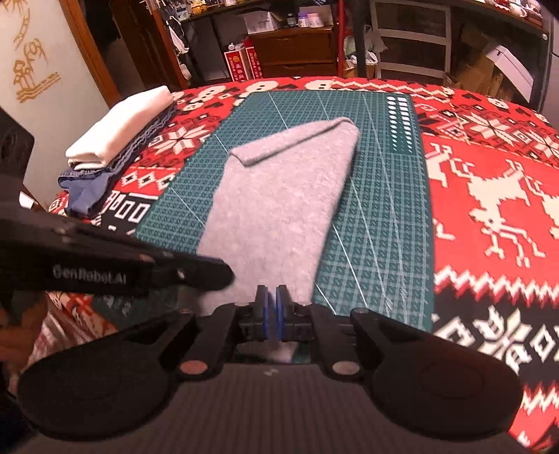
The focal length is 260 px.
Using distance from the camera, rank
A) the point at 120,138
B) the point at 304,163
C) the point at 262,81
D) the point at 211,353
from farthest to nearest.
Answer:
the point at 262,81 → the point at 120,138 → the point at 304,163 → the point at 211,353

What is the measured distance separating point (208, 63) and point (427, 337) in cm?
237.2

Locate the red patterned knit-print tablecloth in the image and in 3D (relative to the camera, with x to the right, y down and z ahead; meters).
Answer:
(489, 182), at (0.244, -0.052, 0.208)

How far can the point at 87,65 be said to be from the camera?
0.934m

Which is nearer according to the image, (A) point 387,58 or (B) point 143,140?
(B) point 143,140

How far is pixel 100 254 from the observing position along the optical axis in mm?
88

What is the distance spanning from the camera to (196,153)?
0.351 meters

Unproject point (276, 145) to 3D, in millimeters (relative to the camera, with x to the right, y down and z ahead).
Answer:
(6, -79, 239)

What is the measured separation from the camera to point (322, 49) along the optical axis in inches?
43.78

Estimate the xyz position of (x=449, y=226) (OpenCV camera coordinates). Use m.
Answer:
(0.160, -0.003, 0.191)

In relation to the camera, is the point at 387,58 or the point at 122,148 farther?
the point at 387,58

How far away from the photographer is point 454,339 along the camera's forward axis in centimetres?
13.4

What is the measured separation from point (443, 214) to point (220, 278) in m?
0.201

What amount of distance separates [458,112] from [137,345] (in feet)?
1.541

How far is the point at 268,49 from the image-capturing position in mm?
1254

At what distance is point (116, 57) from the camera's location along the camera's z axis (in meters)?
1.948

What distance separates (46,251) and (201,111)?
1.539 feet

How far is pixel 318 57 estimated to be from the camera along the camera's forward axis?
117.0cm
